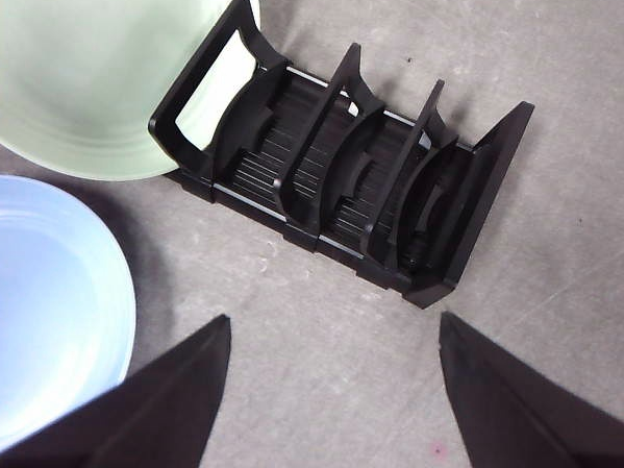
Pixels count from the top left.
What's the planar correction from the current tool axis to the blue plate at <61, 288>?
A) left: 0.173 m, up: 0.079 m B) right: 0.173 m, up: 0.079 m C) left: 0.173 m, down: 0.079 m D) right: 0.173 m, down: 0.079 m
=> C
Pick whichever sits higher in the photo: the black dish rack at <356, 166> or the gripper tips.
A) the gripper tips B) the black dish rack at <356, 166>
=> B
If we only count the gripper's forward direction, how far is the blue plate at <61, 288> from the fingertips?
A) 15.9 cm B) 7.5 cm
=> A
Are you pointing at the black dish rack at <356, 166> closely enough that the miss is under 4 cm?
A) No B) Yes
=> B
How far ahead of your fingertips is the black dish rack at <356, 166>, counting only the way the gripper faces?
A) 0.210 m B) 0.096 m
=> A
